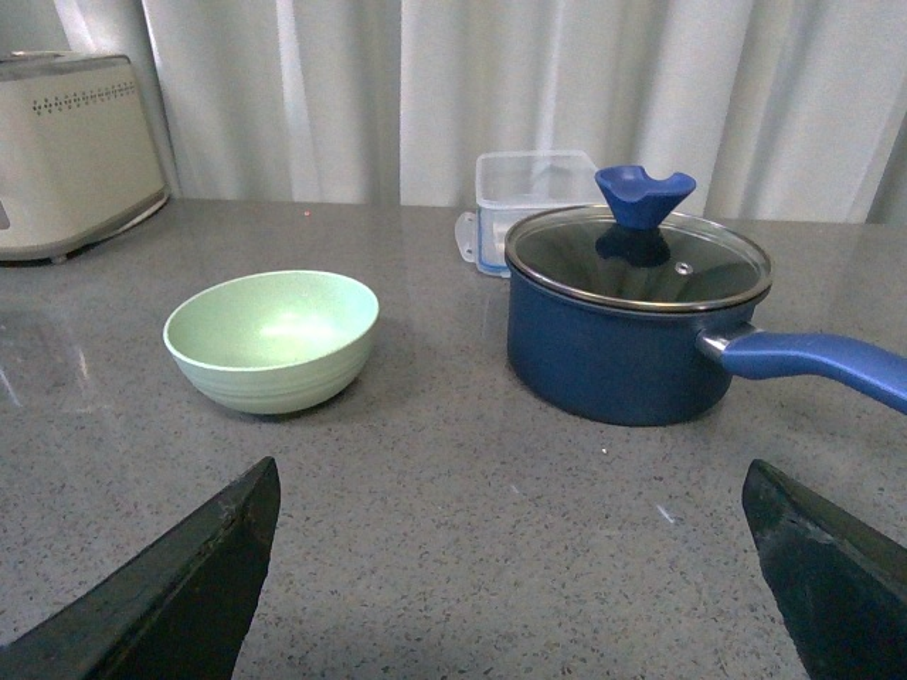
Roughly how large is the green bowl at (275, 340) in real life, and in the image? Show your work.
Physical size ≈ 12.2 cm
Edge pixels: (165, 342), (372, 342)
Size in pixels = 372 - 165 = 207 px
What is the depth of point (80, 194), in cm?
58.2
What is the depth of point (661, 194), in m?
0.324
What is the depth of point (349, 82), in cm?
66.4
